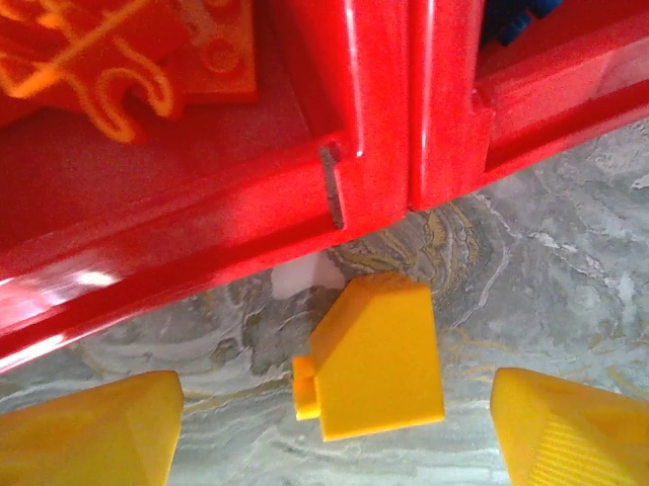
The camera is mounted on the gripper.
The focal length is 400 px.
the yellow sloped lego brick located at x=376, y=354 / pixel x=599, y=401 distance	4.3 cm
point-to-point distance the grey marbled table located at x=568, y=263–the red tray located at x=385, y=132	9.3 cm
the red tray located at x=385, y=132 depth value	6.6 cm
line length pixel x=294, y=282 to pixel x=218, y=268	3.9 cm
closest between the grey marbled table located at x=568, y=263 and the yellow sloped lego brick located at x=376, y=354	the yellow sloped lego brick
